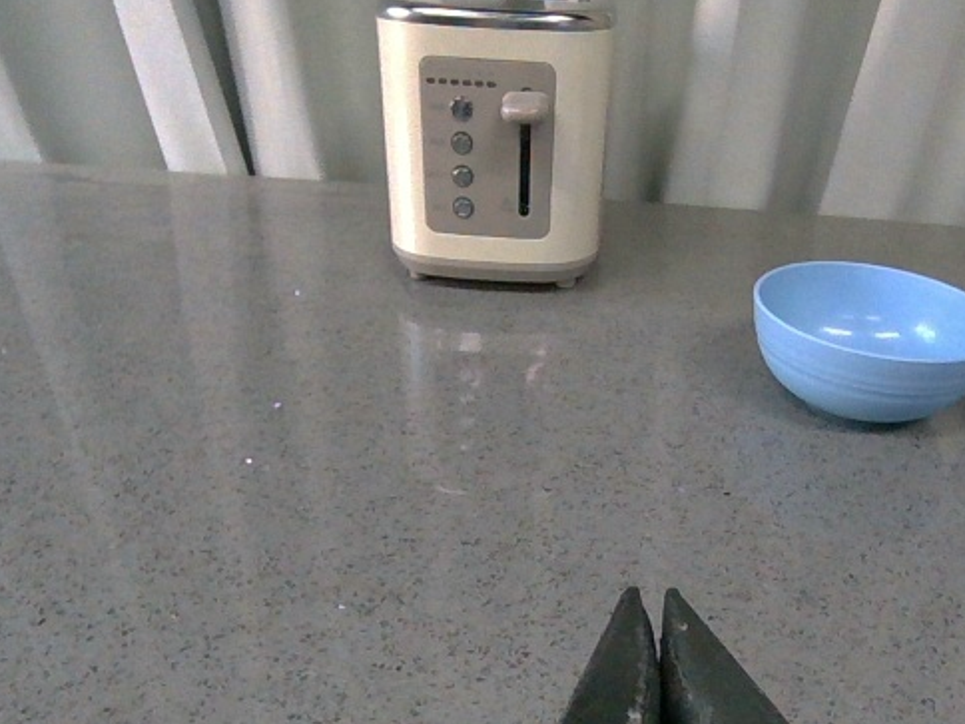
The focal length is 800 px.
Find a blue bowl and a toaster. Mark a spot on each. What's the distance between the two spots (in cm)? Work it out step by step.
Blue bowl: pixel (896, 330), depth ≈ 47.6 cm
Toaster: pixel (493, 68), depth ≈ 47.3 cm
Offset in the image plane ≈ 28.7 cm
Depth offset = 47.6 - 47.3 = 0.3 cm
Straight-line distance = √(offset in the image plane² + depth offset²) = √(28.7² + 0.3²) = 28.7 cm
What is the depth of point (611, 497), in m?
0.37
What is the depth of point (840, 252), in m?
0.69
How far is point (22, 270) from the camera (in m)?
0.58
